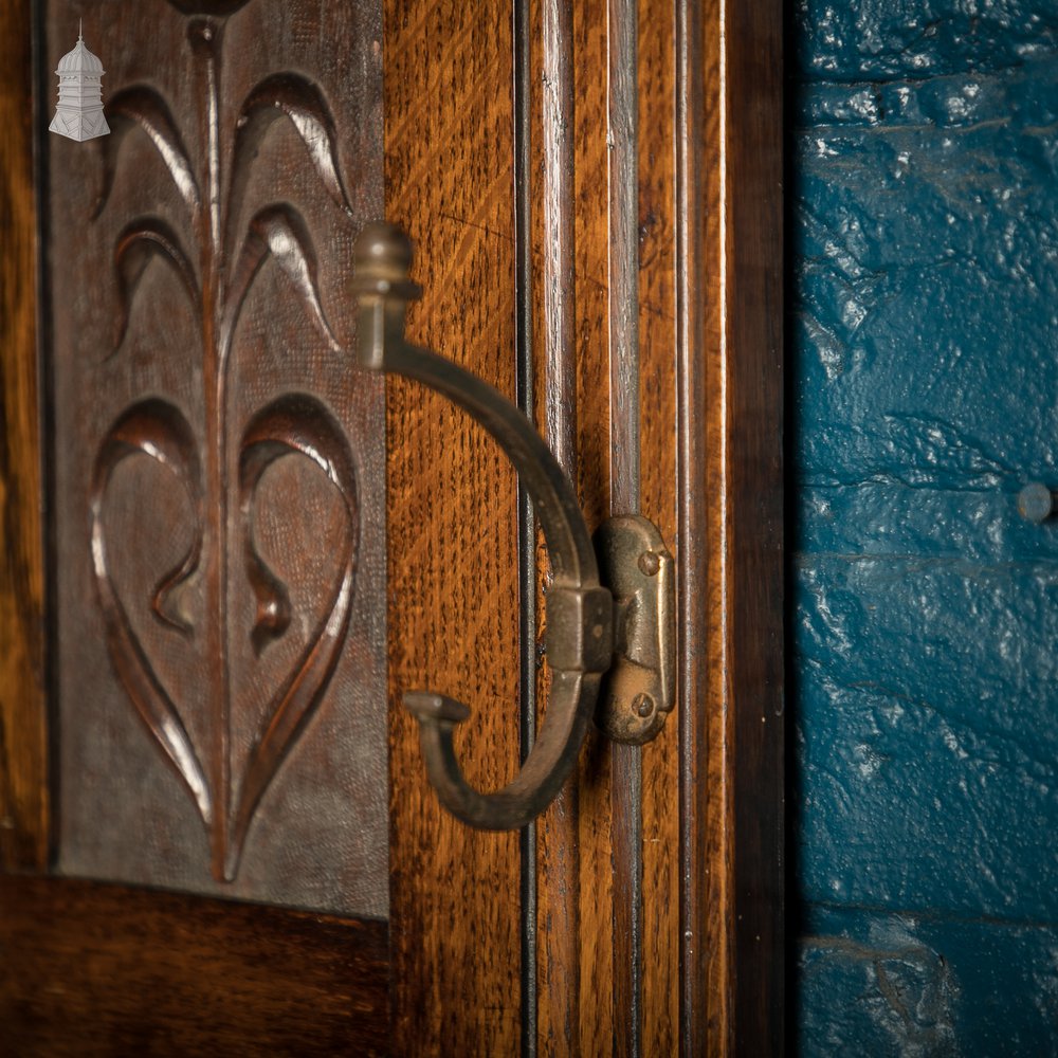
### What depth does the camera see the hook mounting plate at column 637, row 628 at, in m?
Estimated at 0.587 metres.

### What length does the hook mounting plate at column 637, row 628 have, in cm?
Around 6.5 centimetres long.

